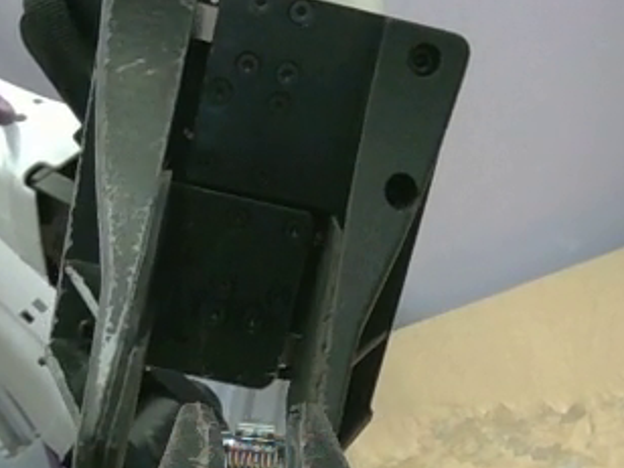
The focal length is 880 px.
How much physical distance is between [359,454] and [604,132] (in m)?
0.322

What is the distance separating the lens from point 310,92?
22.4 cm

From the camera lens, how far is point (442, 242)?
2.476 feet

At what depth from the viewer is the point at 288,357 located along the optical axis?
0.778 feet

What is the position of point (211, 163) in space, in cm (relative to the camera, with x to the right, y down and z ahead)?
(-2.6, -1.8, 22.4)

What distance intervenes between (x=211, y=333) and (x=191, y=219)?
31 mm

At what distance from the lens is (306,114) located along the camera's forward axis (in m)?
0.224

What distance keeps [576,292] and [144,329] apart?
522 millimetres

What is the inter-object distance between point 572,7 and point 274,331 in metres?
0.527

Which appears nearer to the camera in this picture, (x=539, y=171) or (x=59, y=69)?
(x=59, y=69)

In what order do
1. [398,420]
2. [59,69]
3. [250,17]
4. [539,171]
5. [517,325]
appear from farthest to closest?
1. [539,171]
2. [517,325]
3. [398,420]
4. [59,69]
5. [250,17]

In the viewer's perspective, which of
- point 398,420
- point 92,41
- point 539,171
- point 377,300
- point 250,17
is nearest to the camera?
point 377,300

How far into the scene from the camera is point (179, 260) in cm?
22.8

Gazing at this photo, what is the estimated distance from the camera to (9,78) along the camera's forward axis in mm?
709

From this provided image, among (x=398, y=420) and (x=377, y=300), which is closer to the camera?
(x=377, y=300)

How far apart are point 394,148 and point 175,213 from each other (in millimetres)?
58

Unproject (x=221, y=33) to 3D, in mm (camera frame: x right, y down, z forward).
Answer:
(-22, -48, 220)

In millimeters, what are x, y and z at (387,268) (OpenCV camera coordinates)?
(16, 8, 194)

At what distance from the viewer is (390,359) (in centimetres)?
71.0

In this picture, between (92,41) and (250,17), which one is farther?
(92,41)

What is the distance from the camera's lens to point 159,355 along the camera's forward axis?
233 millimetres

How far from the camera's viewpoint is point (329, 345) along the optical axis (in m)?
0.183
